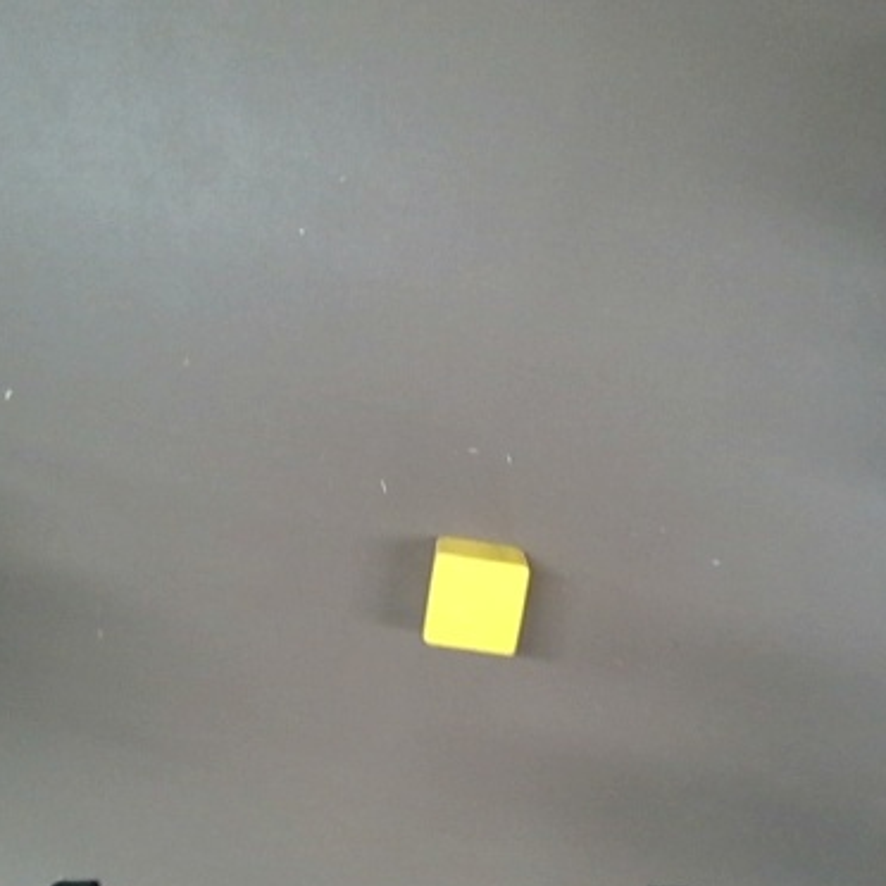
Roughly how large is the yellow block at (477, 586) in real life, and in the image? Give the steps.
Real size ≈ 5.6 cm
Edges: (469, 648), (484, 544)
Apparent size = √((484 − 469)² + (648 − 544)²) = 105 px
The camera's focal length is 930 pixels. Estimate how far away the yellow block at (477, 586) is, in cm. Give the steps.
Depth = focal length × real size / apparent size = 930 × 5.6 / 105 = 49.6 cm
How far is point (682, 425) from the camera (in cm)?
50.5
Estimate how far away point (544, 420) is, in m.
0.509
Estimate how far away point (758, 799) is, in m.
0.553
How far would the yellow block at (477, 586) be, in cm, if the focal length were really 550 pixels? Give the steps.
Depth = focal length × real size / apparent size = 550 × 5.6 / 105 = 29.3 cm
